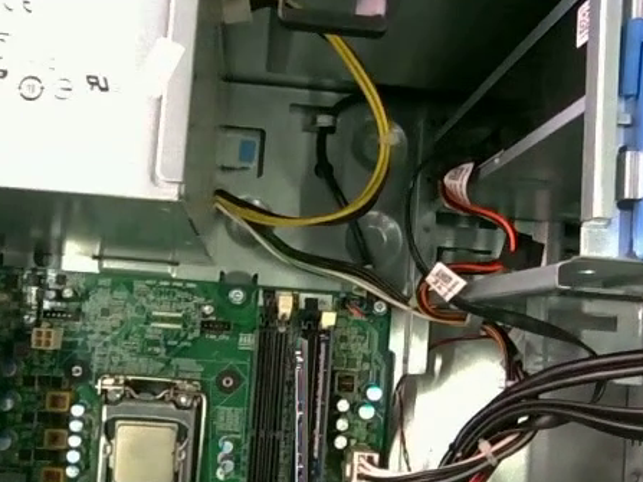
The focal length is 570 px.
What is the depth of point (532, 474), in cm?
31.2
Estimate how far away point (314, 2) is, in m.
0.158
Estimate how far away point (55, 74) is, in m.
0.147
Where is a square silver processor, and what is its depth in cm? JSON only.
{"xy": [144, 446], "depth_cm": 27.9}
